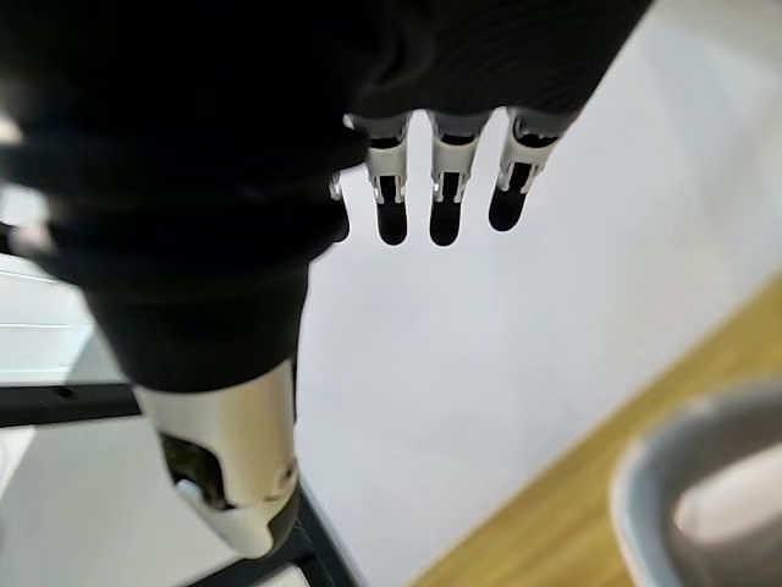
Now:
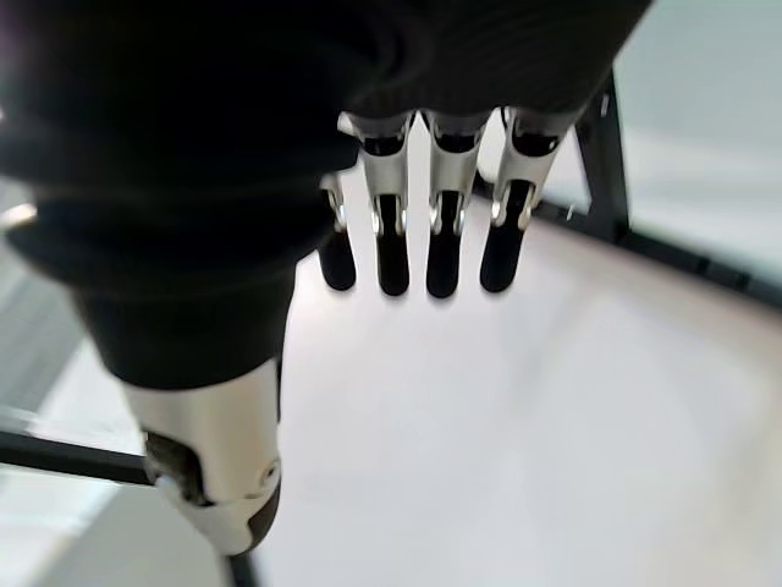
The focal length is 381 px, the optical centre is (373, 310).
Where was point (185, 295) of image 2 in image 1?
on the gripper
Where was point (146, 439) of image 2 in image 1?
on the gripper
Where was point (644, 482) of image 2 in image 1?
[588, 223]
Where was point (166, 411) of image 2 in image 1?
on the gripper
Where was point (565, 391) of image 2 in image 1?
hidden
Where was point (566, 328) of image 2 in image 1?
hidden
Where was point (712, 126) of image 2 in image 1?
out of view
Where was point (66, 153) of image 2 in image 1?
on the gripper
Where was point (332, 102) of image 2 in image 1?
on the gripper
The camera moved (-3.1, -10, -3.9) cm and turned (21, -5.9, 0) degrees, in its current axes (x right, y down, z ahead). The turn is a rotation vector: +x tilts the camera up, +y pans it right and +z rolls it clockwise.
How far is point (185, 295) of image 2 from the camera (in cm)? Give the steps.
Same point in image 1: it moves with the camera, so can't triangulate
Estimated depth ≈ 4.7 cm
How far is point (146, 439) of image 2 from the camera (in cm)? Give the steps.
Same point in image 1: it moves with the camera, so can't triangulate
Estimated depth ≈ 6.5 cm
